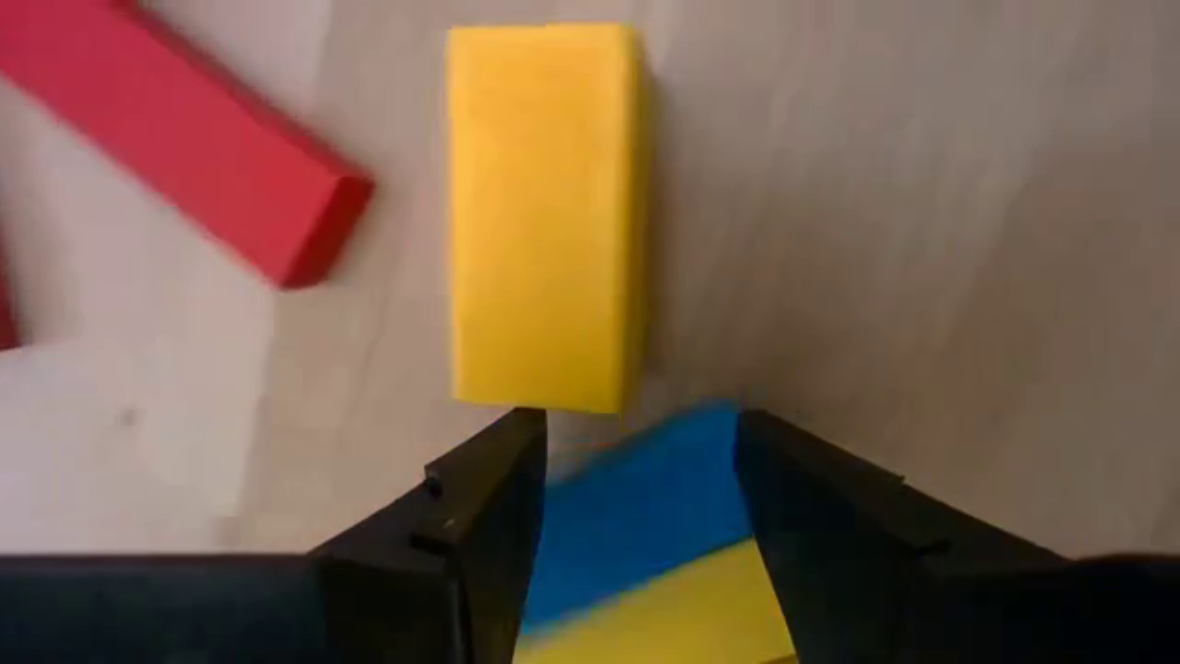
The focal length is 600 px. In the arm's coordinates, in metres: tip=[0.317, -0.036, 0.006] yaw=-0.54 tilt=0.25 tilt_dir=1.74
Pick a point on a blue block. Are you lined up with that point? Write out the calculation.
Blue block: pixel (635, 508)
Spot straight below the gripper: (654, 423)
Offset right in the image ≈ -0.002 m
Offset up in the image ≈ -0.015 m
Image right, in the arm's axes = (cos(yaw), sin(yaw)) = (cos(-0.54), sin(-0.54)) = (0.858, -0.514)
Image up, in the arm's axes = (-sin(yaw), cos(yaw)) = (0.514, 0.858)
Move = offset right × image right + offset up × image up = -0.002 × (0.858, -0.514) + (-0.015) × (0.514, 0.858) = (-0.009, -0.012) m
New position = tip + move = (0.317, -0.036) + (-0.009, -0.012) = (0.308, -0.048) m
Distance to move = √((-0.009)² + (-0.012)²) = 0.015 m
Lined up (within 0.02 m)? 0.015 < 0.02, so yes
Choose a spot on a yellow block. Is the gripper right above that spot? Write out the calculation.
Yellow block: pixel (546, 218)
Spot straight below the gripper: (654, 423)
Offset right in the image ≈ -0.015 m
Offset up in the image ≈ 0.040 m
Image right, in the arm's axes = (cos(yaw), sin(yaw)) = (cos(-0.54), sin(-0.54)) = (0.858, -0.514)
Image up, in the arm's axes = (-sin(yaw), cos(yaw)) = (0.514, 0.858)
Move = offset right × image right + offset up × image up = -0.015 × (0.858, -0.514) + 0.040 × (0.514, 0.858) = (0.008, 0.042) m
New position = tip + move = (0.317, -0.036) + (0.008, 0.042) = (0.325, 0.006) m
Distance to move = √(0.008² + 0.042²) = 0.043 m
Lined up (within 0.02 m)? 0.043 ≥ 0.02, so no
